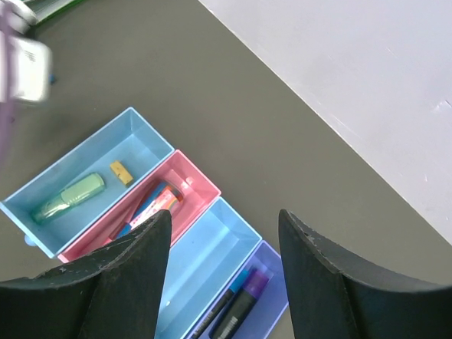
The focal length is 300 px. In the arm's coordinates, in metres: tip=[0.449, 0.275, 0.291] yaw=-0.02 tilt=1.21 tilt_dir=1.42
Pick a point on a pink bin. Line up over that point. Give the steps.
Pink bin: pixel (176, 170)
Spot straight below the gripper: (159, 250)
Gap right in the picture ≈ 0.013 m
Gap up in the picture ≈ 0.103 m
Picture right, in the arm's axes = (cos(yaw), sin(yaw)) = (cos(-0.02), sin(-0.02)) = (1.000, -0.020)
Picture up, in the arm's axes = (-sin(yaw), cos(yaw)) = (0.020, 1.000)
Move = gap right * picture right + gap up * picture up = 0.013 * (1.000, -0.020) + 0.103 * (0.020, 1.000) = (0.015, 0.103) m
Target = tip + move = (0.449, 0.275) + (0.015, 0.103) = (0.464, 0.378) m
Distance to move = sqrt(0.015^2 + 0.103^2) = 0.104 m
Lined up before the move (within 0.02 m)? 0.104 >= 0.02, so no
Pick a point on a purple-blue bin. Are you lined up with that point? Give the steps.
Purple-blue bin: pixel (272, 304)
Spot straight below the gripper: (159, 250)
Gap right in the picture ≈ 0.138 m
Gap up in the picture ≈ -0.066 m
Picture right, in the arm's axes = (cos(yaw), sin(yaw)) = (cos(-0.02), sin(-0.02)) = (1.000, -0.020)
Picture up, in the arm's axes = (-sin(yaw), cos(yaw)) = (0.020, 1.000)
Move = gap right * picture right + gap up * picture up = 0.138 * (1.000, -0.020) + (-0.066) * (0.020, 1.000) = (0.137, -0.069) m
Target = tip + move = (0.449, 0.275) + (0.137, -0.069) = (0.586, 0.206) m
Distance to move = sqrt(0.137^2 + (-0.069)^2) = 0.153 m
Lined up (within 0.02 m)? 0.153 >= 0.02, so no
